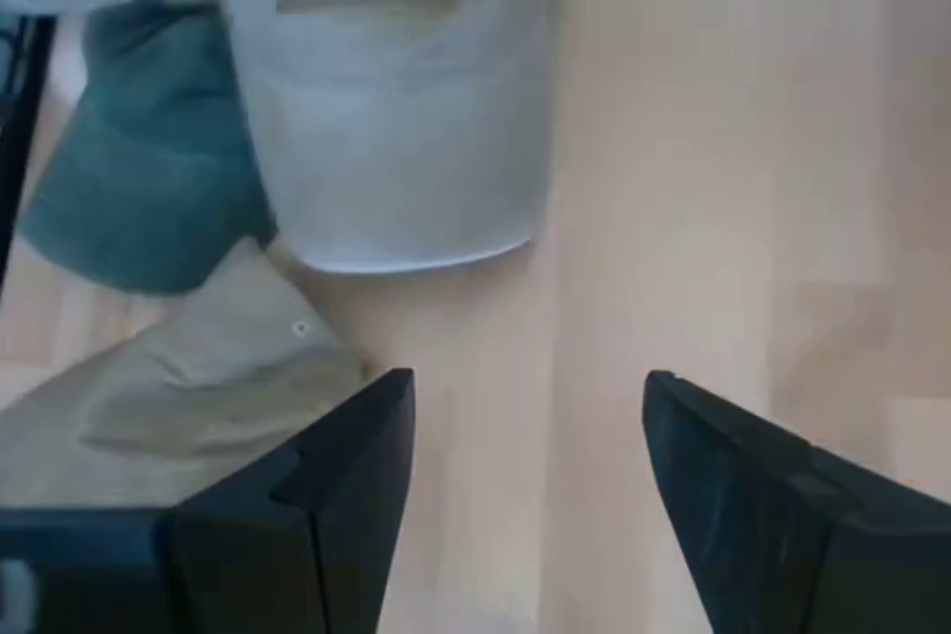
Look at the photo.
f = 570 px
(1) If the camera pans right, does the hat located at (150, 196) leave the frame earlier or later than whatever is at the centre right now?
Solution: earlier
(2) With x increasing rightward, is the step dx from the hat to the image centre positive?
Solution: yes
